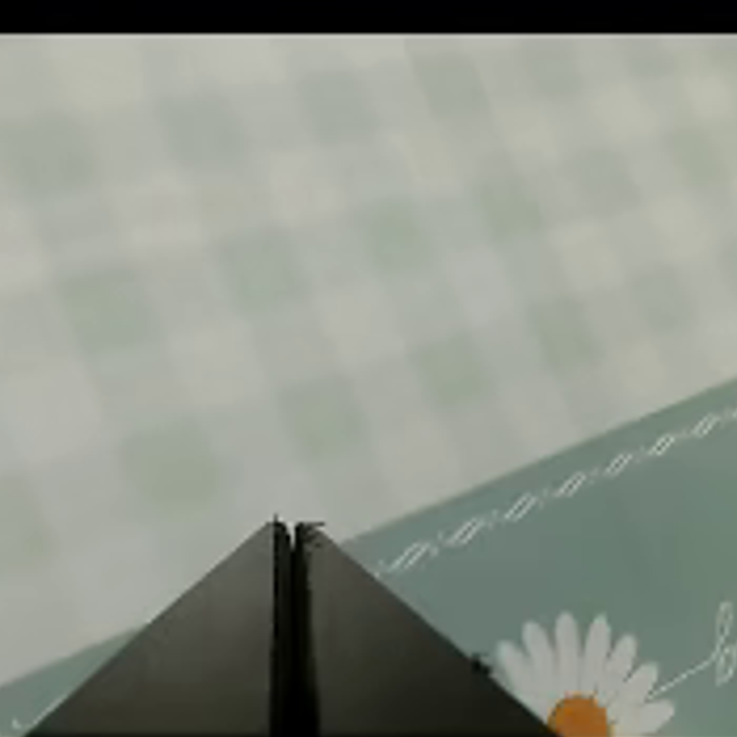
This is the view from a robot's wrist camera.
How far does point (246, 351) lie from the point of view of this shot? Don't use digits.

Forty-five centimetres.

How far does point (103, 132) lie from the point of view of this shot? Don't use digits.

Forty-five centimetres.

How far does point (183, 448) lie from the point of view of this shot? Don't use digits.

Forty-three centimetres.

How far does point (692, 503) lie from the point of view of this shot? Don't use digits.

Fifty-five centimetres.

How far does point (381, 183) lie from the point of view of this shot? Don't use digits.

Fifty-one centimetres.

